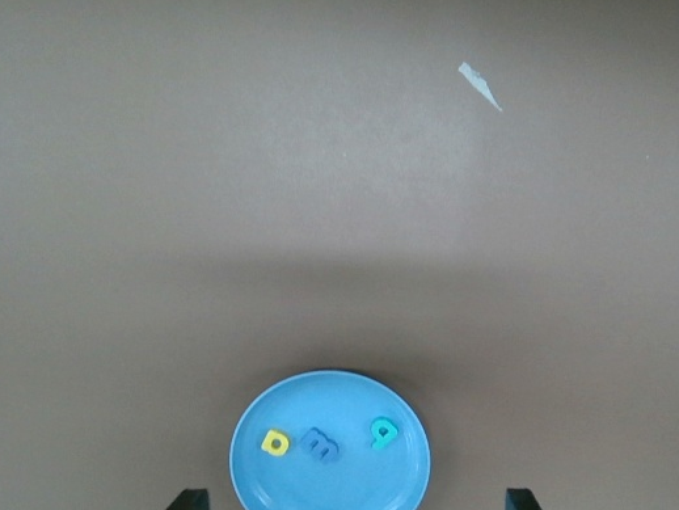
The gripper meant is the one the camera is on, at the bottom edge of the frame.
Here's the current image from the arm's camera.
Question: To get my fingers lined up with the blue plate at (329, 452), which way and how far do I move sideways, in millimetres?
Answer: Left by 53 millimetres.

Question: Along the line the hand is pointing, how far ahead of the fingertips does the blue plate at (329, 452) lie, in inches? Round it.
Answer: 14 inches.

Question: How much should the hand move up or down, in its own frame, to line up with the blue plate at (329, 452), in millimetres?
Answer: Down by 116 millimetres.

